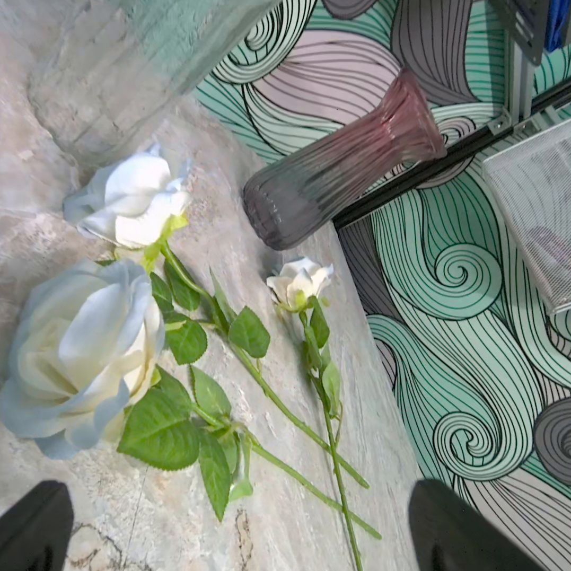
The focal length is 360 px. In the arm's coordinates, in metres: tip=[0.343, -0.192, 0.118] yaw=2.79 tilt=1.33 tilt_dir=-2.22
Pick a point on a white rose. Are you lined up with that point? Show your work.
White rose: at (88, 343)
Spot straight below the gripper: (35, 546)
Error right in the picture ≈ -0.027 m (measured parallel to the ground, though from here the point appears right of the landing spot)
Error up in the picture ≈ 0.057 m
Picture right, in the arm's axes = (cos(yaw), sin(yaw)) = (cos(2.79), sin(2.79)) = (-0.939, 0.344)
Picture up, in the arm's axes = (-sin(yaw), cos(yaw)) = (-0.344, -0.939)
Move = error right × picture right + error up × picture up = -0.027 × (-0.939, 0.344) + 0.057 × (-0.344, -0.939) = (0.006, -0.063) m
New position = tip + move = (0.343, -0.192) + (0.006, -0.063) = (0.349, -0.255) m
Distance to move = √(0.006² + (-0.063)²) = 0.063 m
Lined up (within 0.02 m)? 0.063 ≥ 0.02, so no
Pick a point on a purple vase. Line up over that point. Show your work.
Purple vase: at (300, 190)
Spot straight below the gripper: (35, 546)
Error right in the picture ≈ 0.148 m
Error up in the picture ≈ 0.339 m
Picture right, in the arm's axes = (cos(yaw), sin(yaw)) = (cos(2.79), sin(2.79)) = (-0.939, 0.344)
Picture up, in the arm's axes = (-sin(yaw), cos(yaw)) = (-0.344, -0.939)
Move = error right × picture right + error up × picture up = 0.148 × (-0.939, 0.344) + 0.339 × (-0.344, -0.939) = (-0.256, -0.267) m
New position = tip + move = (0.343, -0.192) + (-0.256, -0.267) = (0.087, -0.459) m
Distance to move = √((-0.256)² + (-0.267)²) = 0.370 m
Lined up before the move (within 0.02 m)? 0.370 ≥ 0.02, so no
